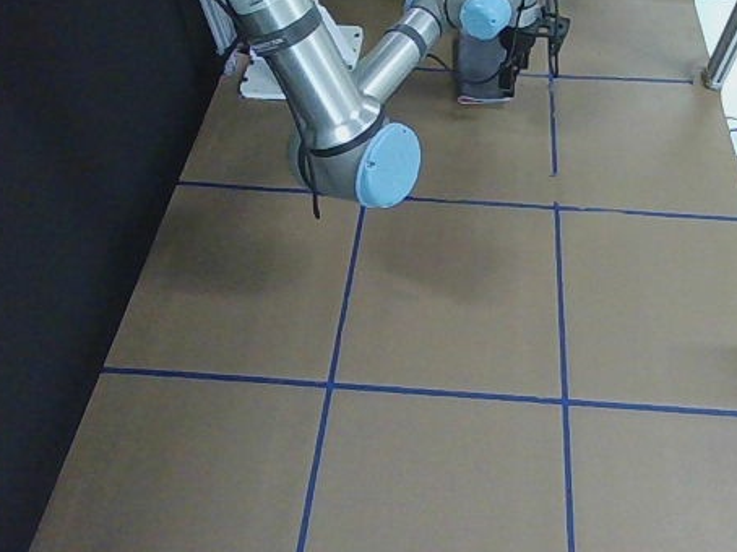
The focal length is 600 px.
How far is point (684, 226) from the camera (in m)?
1.212
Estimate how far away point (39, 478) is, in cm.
104.1
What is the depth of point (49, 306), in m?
1.020
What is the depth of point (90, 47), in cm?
105.2
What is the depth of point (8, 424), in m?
0.951
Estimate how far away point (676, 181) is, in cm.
127.9
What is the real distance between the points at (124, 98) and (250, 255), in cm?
40.6
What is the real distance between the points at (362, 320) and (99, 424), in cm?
45.7
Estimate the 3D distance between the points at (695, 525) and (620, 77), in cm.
98.9
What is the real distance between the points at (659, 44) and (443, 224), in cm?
78.7
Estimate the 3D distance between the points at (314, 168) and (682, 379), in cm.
71.2
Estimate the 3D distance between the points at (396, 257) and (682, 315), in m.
0.545
